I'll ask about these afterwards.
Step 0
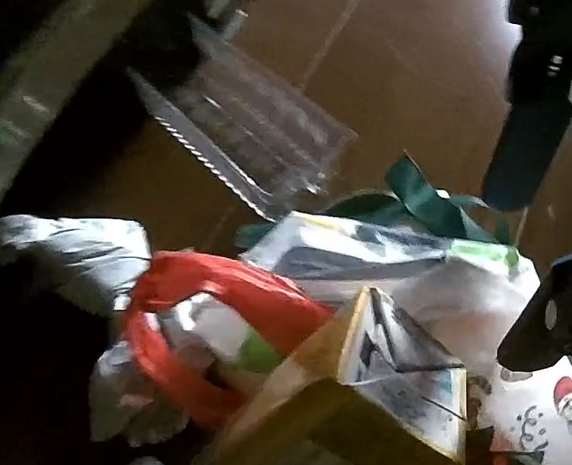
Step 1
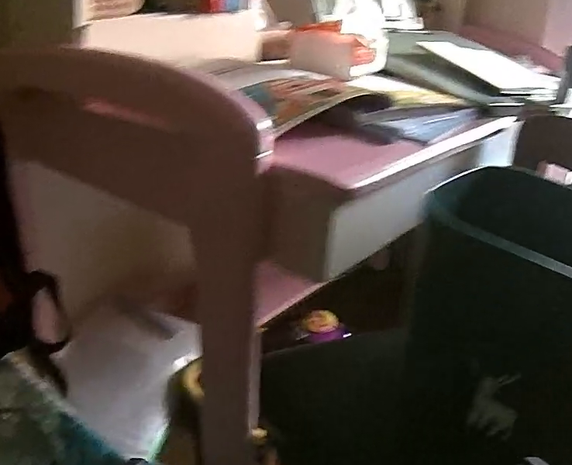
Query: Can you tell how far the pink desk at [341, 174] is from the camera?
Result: It's about 0.467 m away.
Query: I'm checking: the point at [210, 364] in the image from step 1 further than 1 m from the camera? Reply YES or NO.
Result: NO
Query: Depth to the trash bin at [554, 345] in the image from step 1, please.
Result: The trash bin at [554, 345] in the image from step 1 sits about 0.351 m away.
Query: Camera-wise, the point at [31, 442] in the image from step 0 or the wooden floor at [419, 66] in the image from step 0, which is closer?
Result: The point at [31, 442] in the image from step 0, it seems.
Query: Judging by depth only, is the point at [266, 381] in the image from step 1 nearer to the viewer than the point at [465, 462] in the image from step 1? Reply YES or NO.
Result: NO
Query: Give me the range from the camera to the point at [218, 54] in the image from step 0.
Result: It's 0.327 m away.
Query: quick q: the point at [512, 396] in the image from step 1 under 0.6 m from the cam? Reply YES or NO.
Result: YES
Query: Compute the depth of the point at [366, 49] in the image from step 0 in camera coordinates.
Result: About 0.339 m.
